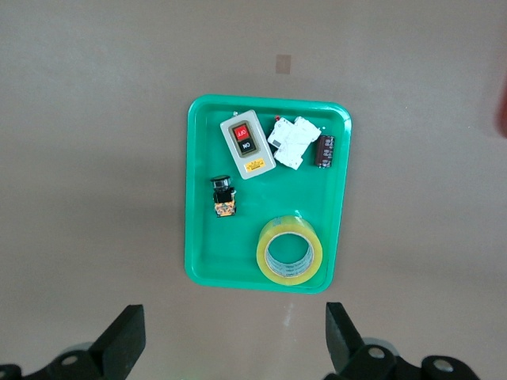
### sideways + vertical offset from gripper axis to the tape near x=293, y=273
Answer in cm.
right 7.4, down 10.7

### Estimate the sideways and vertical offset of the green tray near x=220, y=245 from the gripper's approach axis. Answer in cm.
left 5.5, down 6.7

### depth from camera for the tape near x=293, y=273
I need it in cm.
52.8

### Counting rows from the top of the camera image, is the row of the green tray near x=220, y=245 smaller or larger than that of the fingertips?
smaller

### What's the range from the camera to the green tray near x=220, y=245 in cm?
56.4

